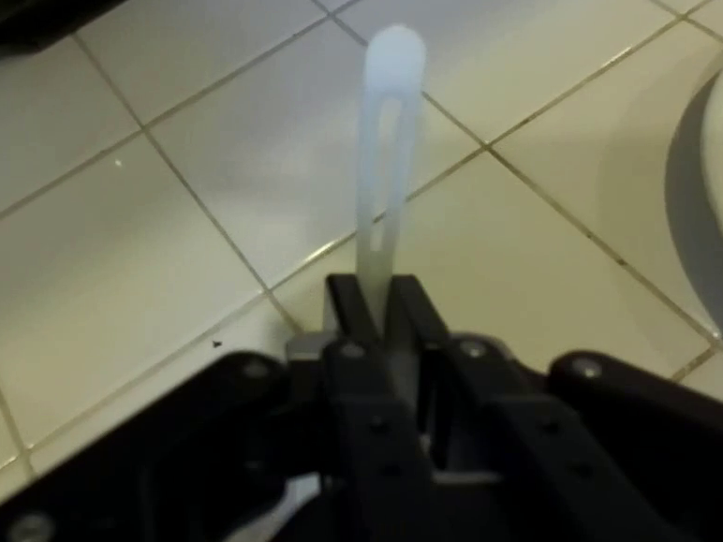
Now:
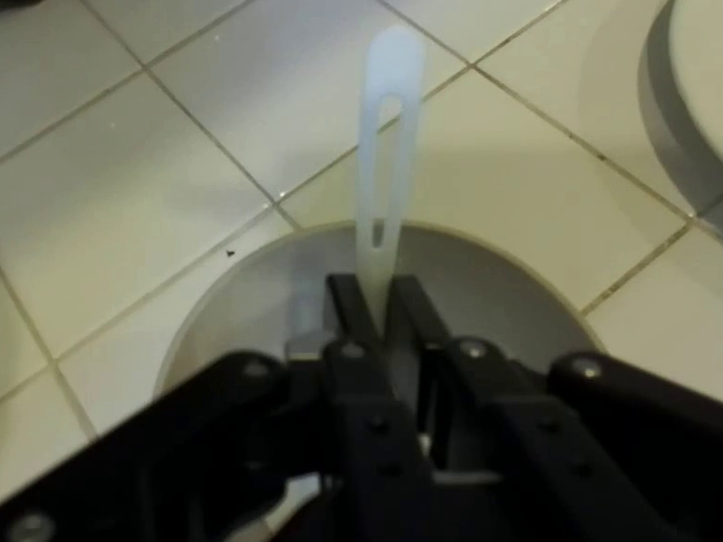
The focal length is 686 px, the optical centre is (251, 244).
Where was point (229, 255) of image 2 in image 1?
[216, 345]
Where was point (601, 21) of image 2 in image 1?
[628, 106]
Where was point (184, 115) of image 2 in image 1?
[181, 184]
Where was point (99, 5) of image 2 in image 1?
[102, 56]
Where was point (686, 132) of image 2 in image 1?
[715, 239]
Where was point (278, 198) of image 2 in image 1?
[271, 285]
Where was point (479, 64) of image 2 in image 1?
[494, 145]
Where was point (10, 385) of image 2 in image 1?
out of view
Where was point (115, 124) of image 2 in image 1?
[109, 189]
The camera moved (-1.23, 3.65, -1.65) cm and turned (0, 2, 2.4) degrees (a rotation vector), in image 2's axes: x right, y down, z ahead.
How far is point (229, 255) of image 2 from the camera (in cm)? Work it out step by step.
Match in image 1: (216, 345)
Lens distortion: small
Corrected for the turn = (216, 345) rotated by (0, -2, -2.4) degrees = (196, 347)
Shift in y = 347 - 255 = 92 px
Pixels from centre = 347 - 244 = 103 px
Depth = (focal length · move down - pixels from centre · move ahead) / shift = (686 · 3.65 - 103 · (-1.65)) / 92 = (2503.9 - (-169.95)) / 92 = 2673.85 / 92 = 29.1 cm
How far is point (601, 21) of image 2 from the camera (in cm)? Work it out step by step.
Match in image 1: (628, 106)
Lens distortion: small
Corrected for the turn = (628, 106) rotated by (0, -2, -2.4) degrees = (591, 94)
Shift in y = 94 - 21 = 73 px
Pixels from centre = 94 - 244 = -150 px
Depth = (focal length · move down - pixels from centre · move ahead) / shift = (686 · 3.65 - (-150) · (-1.65)) / 73 = (2503.9 - 247.5) / 73 = 2256.4 / 73 = 30.9 cm
